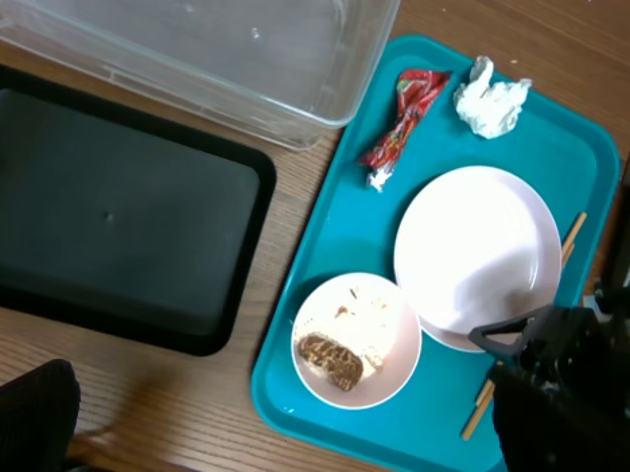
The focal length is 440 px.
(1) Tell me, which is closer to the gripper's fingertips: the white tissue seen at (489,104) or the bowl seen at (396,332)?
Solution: The bowl.
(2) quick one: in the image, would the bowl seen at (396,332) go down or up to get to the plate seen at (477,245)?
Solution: Up.
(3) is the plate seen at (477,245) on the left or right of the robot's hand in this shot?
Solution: Right.
